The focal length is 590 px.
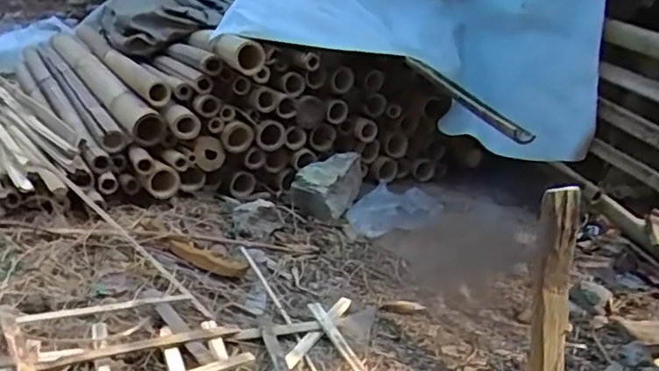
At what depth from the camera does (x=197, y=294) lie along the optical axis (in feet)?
3.359

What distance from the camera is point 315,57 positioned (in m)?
1.351

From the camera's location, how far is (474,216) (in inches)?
56.99

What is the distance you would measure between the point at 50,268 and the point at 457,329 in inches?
27.55

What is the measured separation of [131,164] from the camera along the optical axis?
4.118 feet

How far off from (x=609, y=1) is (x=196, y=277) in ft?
3.415

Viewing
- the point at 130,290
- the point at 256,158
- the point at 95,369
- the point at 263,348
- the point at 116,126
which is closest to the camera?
the point at 95,369

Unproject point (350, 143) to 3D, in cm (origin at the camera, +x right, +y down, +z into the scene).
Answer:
(5.4, -10.4, 149.0)

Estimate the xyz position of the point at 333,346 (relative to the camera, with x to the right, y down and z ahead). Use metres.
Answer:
(0.006, 0.246, 0.910)

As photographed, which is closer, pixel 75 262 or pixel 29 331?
pixel 29 331

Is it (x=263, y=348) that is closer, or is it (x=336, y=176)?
(x=263, y=348)

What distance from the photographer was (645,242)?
1219 millimetres

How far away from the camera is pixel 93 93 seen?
4.806 feet

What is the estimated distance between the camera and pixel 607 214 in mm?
1429

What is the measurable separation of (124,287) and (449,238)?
0.677 meters

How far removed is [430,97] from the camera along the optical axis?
1.451 metres

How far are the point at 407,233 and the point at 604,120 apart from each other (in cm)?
48.4

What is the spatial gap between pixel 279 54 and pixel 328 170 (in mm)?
284

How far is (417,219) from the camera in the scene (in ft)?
4.429

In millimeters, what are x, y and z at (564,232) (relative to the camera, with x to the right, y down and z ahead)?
(94, 19, 237)

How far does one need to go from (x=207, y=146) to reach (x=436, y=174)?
0.657 metres

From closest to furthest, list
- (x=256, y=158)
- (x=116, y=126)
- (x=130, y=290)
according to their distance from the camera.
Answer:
1. (x=130, y=290)
2. (x=116, y=126)
3. (x=256, y=158)

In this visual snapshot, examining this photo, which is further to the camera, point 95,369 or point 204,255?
point 204,255
